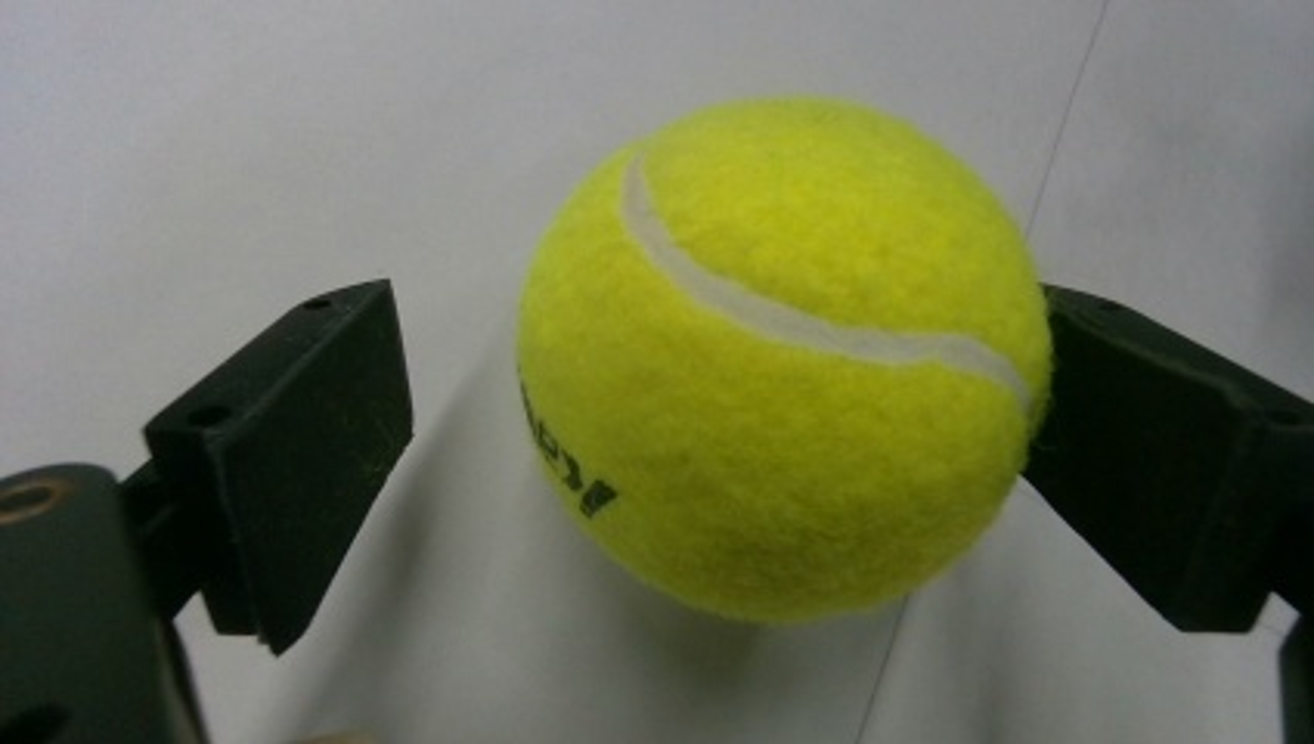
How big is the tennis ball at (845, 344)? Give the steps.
Physical span ≈ 5.3 cm
Edge pixels: (526, 412), (1042, 303)
Span in pixels = √((1042 - 526)² + (412 - 303)²) = 527 px
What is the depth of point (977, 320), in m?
0.064
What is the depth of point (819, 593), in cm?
6.9
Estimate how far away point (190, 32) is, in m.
0.142
